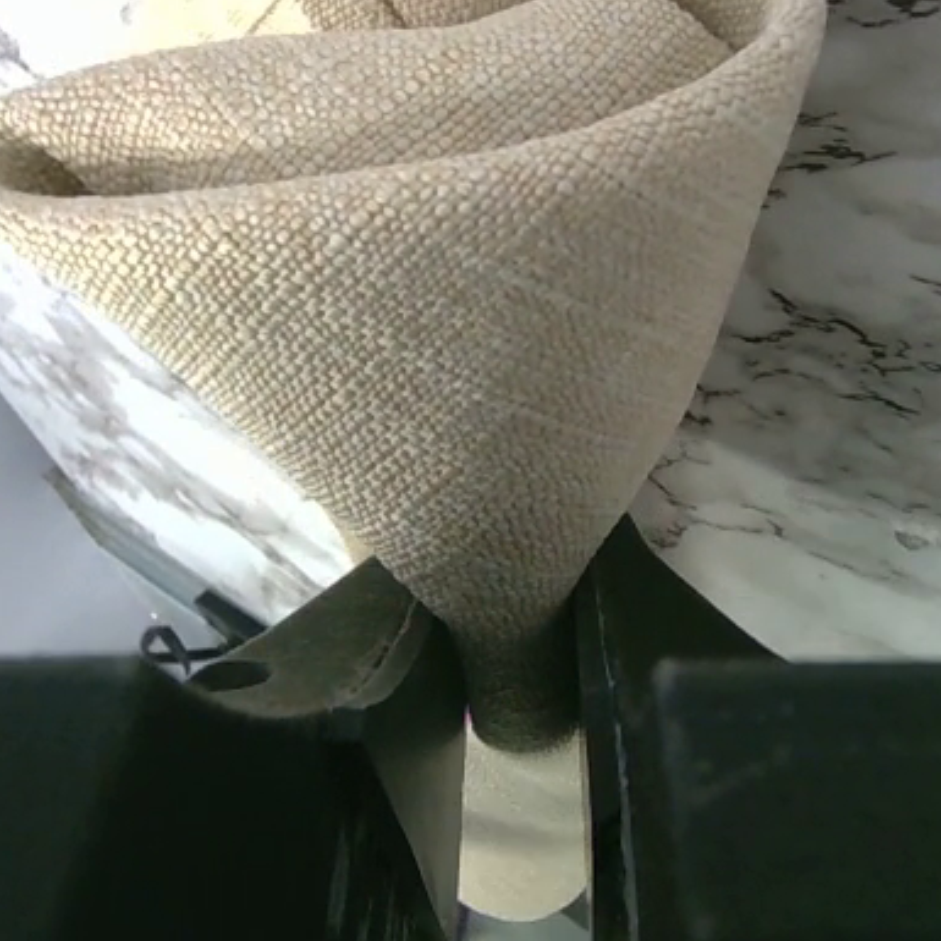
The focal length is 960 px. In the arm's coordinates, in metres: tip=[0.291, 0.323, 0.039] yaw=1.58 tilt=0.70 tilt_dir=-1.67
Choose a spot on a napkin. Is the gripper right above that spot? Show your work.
Napkin: at (438, 262)
Going straight down, the gripper lands at: (623, 402)
Error right in the picture: about 0.016 m (measured parallel to the ground, though from here the point appears left of the landing spot)
Error up in the picture: about 0.071 m
Picture right, in the arm's axes = (cos(yaw), sin(yaw)) = (cos(1.58), sin(1.58)) = (-0.009, 1.000)
Picture up, in the arm's axes = (-sin(yaw), cos(yaw)) = (-1.000, -0.009)
Move = error right * picture right + error up * picture up = 0.016 * (-0.009, 1.000) + 0.071 * (-1.000, -0.009) = (-0.071, 0.015) m
New position = tip + move = (0.291, 0.323) + (-0.071, 0.015) = (0.220, 0.338) m
Length of the move = sqrt((-0.071)^2 + 0.015^2) = 0.073 m
Lined up (within 0.02 m)? 0.073 >= 0.02, so no
